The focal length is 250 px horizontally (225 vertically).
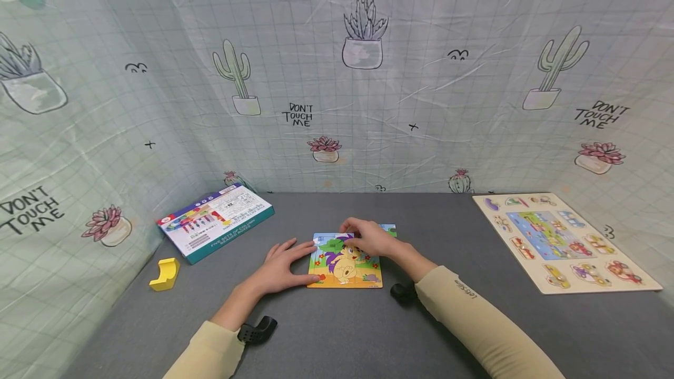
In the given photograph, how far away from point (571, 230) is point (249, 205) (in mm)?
773

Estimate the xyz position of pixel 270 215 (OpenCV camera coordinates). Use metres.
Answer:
(-0.181, 0.071, 0.652)

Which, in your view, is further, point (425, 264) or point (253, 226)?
point (253, 226)

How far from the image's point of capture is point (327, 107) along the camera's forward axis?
54.8 cm

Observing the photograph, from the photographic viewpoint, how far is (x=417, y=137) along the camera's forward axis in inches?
23.50

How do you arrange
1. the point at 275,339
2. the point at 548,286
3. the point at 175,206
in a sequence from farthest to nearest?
the point at 175,206
the point at 548,286
the point at 275,339

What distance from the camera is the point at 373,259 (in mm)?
527

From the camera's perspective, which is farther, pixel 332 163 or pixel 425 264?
pixel 332 163

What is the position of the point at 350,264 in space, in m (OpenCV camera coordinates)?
(0.023, 0.170, 0.520)

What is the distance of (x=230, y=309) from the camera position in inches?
15.65

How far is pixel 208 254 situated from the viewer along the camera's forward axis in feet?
1.80

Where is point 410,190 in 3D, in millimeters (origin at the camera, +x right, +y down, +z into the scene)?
(202, -5, 710)

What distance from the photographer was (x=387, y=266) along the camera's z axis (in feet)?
1.68

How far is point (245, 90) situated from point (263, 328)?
0.51 meters

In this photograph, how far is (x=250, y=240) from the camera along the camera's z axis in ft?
1.92

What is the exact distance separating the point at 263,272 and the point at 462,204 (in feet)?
1.75

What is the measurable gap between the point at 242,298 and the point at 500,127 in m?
0.66

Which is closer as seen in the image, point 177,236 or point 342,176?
point 177,236

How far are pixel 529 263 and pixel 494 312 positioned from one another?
9.63 inches

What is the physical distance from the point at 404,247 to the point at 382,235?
49 millimetres

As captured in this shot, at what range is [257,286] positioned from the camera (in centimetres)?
42.4

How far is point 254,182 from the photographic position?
2.360 ft

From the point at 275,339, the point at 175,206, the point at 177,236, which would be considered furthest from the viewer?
the point at 175,206
